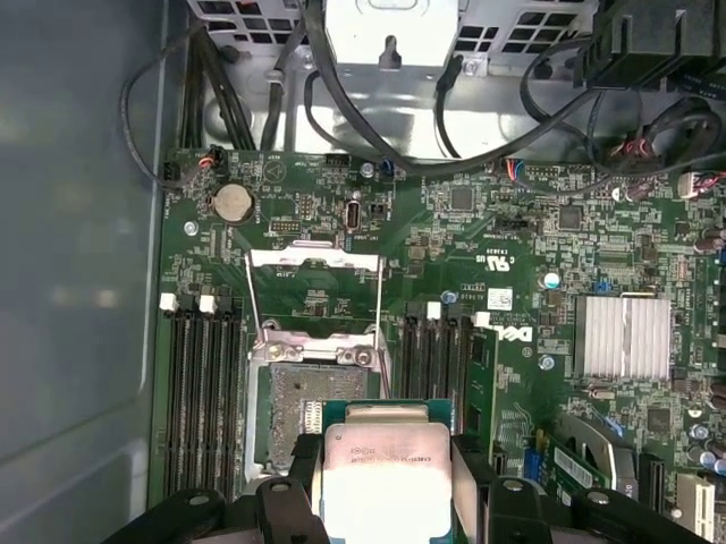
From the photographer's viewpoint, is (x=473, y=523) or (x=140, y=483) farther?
(x=140, y=483)

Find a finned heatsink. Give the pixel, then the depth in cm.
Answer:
(623,336), 22.7 cm

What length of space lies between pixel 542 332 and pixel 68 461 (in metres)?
0.229

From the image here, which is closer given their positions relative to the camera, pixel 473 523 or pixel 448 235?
pixel 473 523

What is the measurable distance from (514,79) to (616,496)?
0.227 metres

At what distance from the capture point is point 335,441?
15.3 centimetres

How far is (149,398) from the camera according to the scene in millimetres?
241

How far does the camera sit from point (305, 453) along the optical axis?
137mm

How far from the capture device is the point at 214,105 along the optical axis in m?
0.262

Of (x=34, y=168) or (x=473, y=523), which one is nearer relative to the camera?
(x=473, y=523)

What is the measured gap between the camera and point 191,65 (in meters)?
0.260

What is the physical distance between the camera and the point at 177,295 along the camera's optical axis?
0.243 meters

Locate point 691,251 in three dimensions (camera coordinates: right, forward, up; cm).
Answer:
(17.8, 23.9, 1.4)

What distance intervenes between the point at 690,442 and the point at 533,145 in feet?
0.594

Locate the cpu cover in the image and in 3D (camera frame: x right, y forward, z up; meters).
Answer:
(312, 258), at (-0.026, 0.243, 0.010)

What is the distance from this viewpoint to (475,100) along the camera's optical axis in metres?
0.257

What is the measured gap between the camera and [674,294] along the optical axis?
0.783 ft

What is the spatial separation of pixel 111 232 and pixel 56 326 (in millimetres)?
52

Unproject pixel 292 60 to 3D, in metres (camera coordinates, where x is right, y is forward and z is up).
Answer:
(-0.039, 0.258, 0.125)
